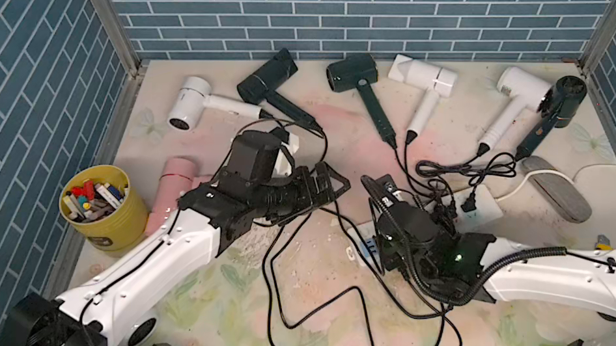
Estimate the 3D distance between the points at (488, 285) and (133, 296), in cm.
40.4
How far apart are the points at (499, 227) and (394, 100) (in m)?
0.375
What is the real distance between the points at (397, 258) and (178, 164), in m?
0.526
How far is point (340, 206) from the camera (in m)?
0.964
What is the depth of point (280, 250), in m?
0.914
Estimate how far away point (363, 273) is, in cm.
88.5
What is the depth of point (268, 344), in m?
0.811
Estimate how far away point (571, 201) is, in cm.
95.6
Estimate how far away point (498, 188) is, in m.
0.985
